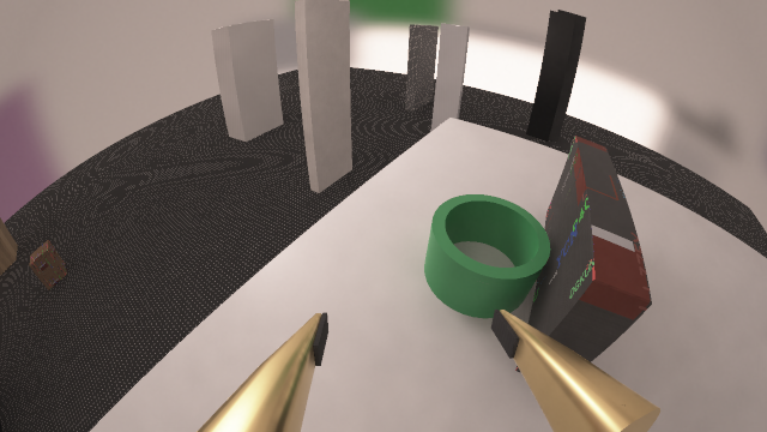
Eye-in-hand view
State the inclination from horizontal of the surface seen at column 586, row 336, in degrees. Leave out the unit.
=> 90
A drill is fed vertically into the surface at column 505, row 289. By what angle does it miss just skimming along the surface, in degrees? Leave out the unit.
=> 0
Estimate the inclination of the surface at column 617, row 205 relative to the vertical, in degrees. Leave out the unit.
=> 90
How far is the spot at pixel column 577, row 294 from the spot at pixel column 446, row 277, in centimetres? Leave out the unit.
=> 9.7
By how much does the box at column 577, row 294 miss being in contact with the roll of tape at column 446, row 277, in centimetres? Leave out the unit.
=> 0.6
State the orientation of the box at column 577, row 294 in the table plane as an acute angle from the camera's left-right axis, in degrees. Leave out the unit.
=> 60
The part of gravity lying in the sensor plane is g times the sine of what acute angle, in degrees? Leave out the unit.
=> 51
